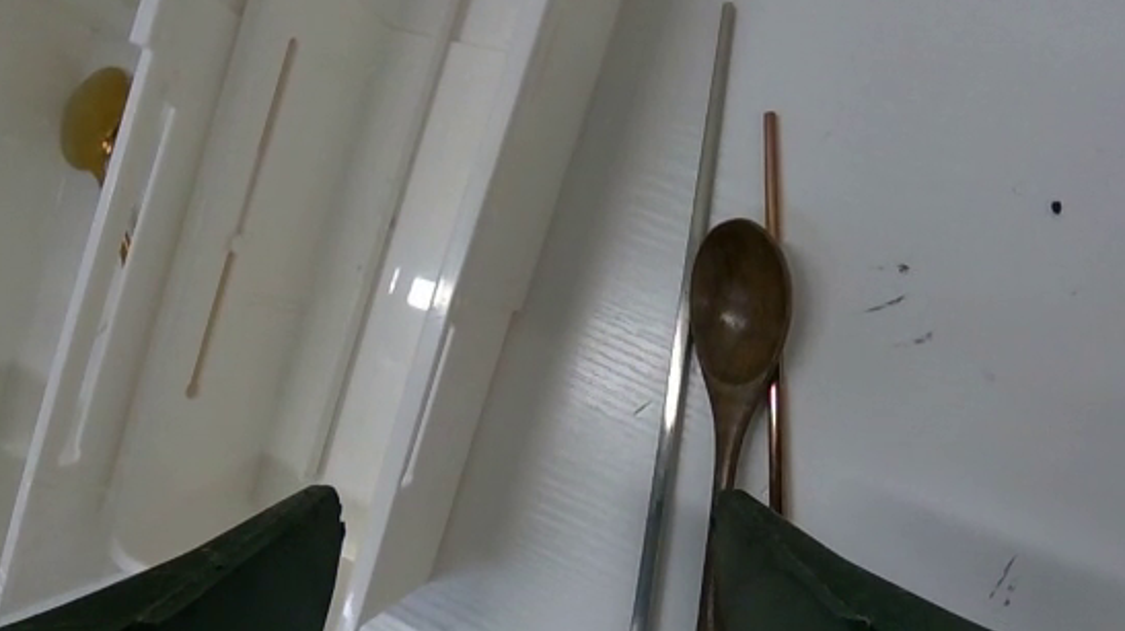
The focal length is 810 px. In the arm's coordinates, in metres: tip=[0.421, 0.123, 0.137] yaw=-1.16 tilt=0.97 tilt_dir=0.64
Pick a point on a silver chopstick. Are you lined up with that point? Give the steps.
Silver chopstick: pixel (671, 418)
Spot straight below the gripper: (654, 483)
Error right in the picture ≈ 0.006 m
Error up in the picture ≈ 0.021 m
Picture right, in the arm's axes = (cos(yaw), sin(yaw)) = (cos(-1.16), sin(-1.16)) = (0.399, -0.917)
Picture up, in the arm's axes = (-sin(yaw), cos(yaw)) = (0.917, 0.399)
Move = error right · picture right + error up · picture up = 0.006 · (0.399, -0.917) + 0.021 · (0.917, 0.399) = (0.022, 0.003) m
New position = tip + move = (0.421, 0.123) + (0.022, 0.003) = (0.443, 0.126) m
Length of the move = √(0.022² + 0.003²) = 0.022 m
Lined up (within 0.02 m)? 0.022 ≥ 0.02, so no
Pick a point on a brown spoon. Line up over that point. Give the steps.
Brown spoon: pixel (739, 270)
Spot straight below the gripper: (654, 483)
Error right in the picture ≈ 0.030 m
Error up in the picture ≈ 0.063 m
Picture right, in the arm's axes = (cos(yaw), sin(yaw)) = (cos(-1.16), sin(-1.16)) = (0.399, -0.917)
Picture up, in the arm's axes = (-sin(yaw), cos(yaw)) = (0.917, 0.399)
Move = error right · picture right + error up · picture up = 0.030 · (0.399, -0.917) + 0.063 · (0.917, 0.399) = (0.070, -0.002) m
New position = tip + move = (0.421, 0.123) + (0.070, -0.002) = (0.491, 0.121) m
Length of the move = √(0.070² + (-0.002)²) = 0.070 m
Lined up before the move (within 0.02 m)? 0.070 ≥ 0.02, so no
